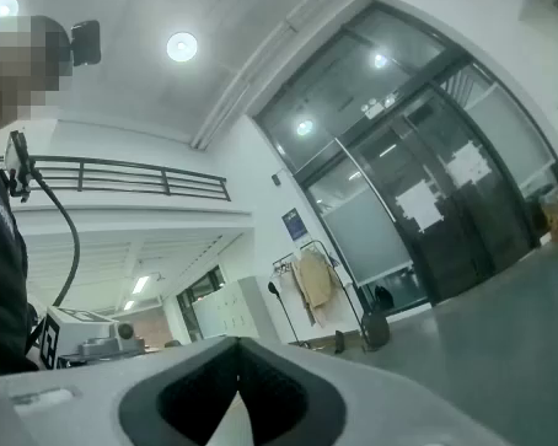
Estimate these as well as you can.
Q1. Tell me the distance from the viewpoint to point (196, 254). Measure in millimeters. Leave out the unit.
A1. 3926

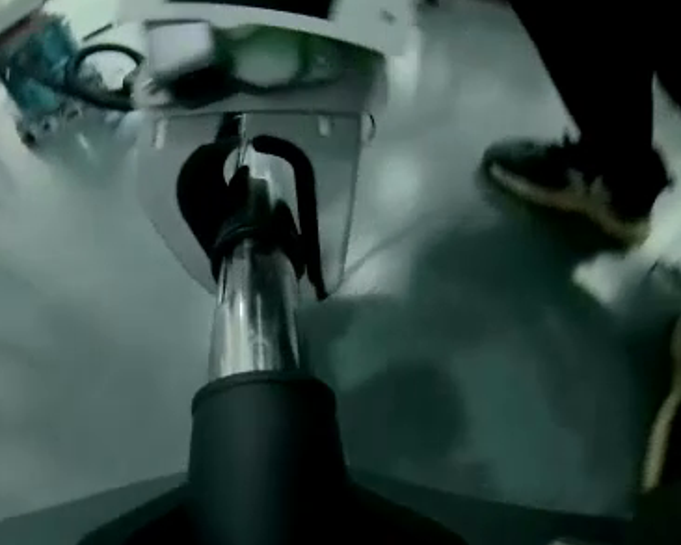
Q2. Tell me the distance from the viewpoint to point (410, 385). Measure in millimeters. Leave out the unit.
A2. 270

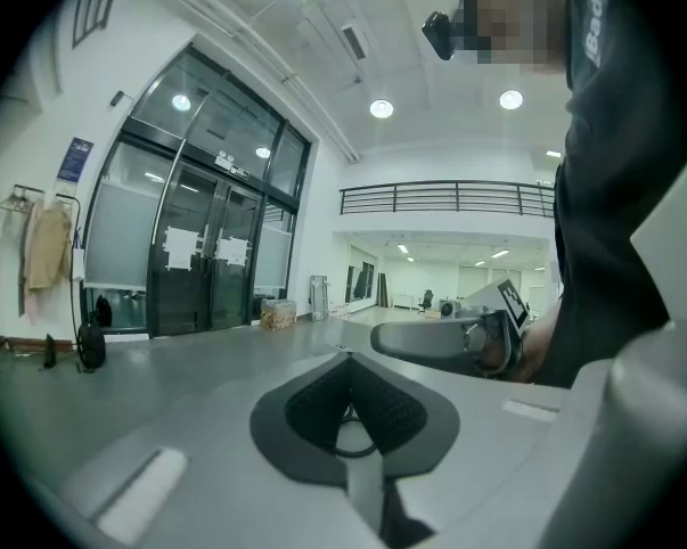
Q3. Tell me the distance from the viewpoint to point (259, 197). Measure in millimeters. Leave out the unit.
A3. 2756

